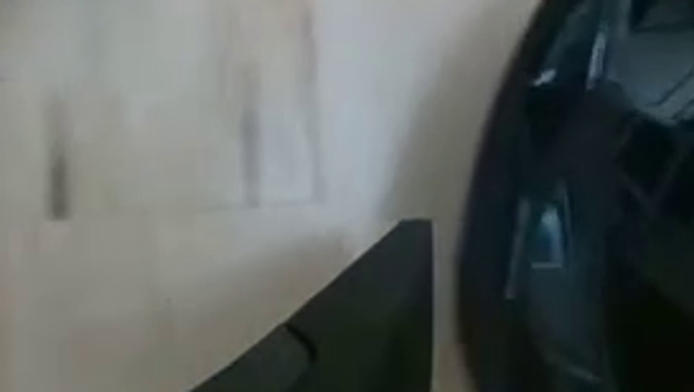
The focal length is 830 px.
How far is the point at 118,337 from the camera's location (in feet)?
0.403

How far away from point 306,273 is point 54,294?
3.5 centimetres

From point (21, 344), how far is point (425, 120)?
0.221ft

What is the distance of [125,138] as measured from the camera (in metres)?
0.125

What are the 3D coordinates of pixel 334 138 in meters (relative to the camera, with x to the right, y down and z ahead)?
(-0.002, -0.009, 0.132)

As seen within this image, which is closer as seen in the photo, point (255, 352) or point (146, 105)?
point (255, 352)

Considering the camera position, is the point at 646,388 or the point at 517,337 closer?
the point at 646,388

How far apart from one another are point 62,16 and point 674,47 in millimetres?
93

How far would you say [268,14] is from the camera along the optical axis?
0.131m

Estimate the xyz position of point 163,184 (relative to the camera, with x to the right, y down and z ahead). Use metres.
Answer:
(-0.026, -0.002, 0.126)

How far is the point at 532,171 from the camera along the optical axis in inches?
4.58

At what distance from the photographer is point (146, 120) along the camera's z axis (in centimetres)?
12.5

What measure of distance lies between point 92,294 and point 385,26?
60mm

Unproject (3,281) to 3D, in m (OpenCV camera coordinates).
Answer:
(-0.046, 0.011, 0.120)

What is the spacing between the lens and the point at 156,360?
0.406 feet

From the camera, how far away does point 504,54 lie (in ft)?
0.462

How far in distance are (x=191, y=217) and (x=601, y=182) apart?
6.1cm

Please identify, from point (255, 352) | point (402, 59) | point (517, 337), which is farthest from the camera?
point (402, 59)

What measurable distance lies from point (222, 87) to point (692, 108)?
7.3 cm

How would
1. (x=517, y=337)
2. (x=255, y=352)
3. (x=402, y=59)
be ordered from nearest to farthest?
(x=255, y=352)
(x=517, y=337)
(x=402, y=59)

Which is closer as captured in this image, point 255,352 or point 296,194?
point 255,352

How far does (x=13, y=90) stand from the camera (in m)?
0.121

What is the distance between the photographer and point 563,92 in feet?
0.391
